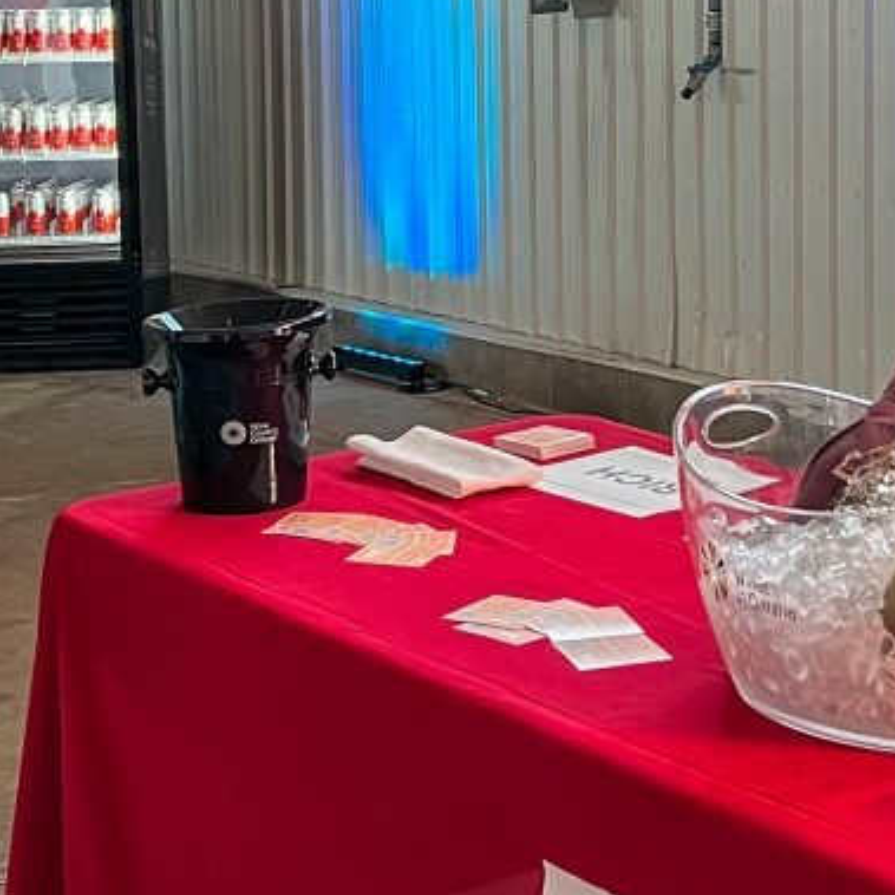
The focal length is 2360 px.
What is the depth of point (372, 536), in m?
2.682
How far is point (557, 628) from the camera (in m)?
2.305
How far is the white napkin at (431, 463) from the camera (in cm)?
296.7
